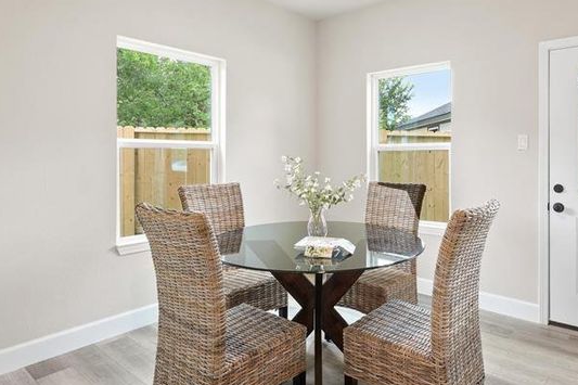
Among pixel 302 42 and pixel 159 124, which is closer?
pixel 159 124

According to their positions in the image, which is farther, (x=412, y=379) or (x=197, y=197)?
(x=197, y=197)

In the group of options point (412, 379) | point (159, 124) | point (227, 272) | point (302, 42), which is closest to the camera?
point (412, 379)

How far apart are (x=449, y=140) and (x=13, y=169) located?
2.96 meters

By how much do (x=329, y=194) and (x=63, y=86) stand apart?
5.81ft

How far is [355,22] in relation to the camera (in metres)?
3.89

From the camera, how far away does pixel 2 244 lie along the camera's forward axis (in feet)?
8.49

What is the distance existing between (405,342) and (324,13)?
3306mm

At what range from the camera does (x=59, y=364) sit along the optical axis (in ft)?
8.86

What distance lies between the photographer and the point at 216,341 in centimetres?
159

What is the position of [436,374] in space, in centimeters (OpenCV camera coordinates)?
(55, 67, 157)

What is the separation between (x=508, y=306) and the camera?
3.02m

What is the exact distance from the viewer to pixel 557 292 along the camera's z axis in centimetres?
276

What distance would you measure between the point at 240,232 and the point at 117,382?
0.98 meters

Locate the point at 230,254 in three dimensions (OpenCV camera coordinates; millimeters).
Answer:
(-259, 283, 2089)

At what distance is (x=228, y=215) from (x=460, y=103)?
196 centimetres

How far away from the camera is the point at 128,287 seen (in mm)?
3118

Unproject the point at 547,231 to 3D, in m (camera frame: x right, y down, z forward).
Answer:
(1.81, 0.27, 2.78)

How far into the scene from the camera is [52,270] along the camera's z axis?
9.10 feet

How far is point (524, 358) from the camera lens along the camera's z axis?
241 cm

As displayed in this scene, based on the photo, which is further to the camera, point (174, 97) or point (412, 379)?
point (174, 97)

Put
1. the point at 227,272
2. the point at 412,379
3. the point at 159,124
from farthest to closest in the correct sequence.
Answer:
the point at 159,124 > the point at 227,272 > the point at 412,379

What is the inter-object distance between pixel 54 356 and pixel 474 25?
3581mm
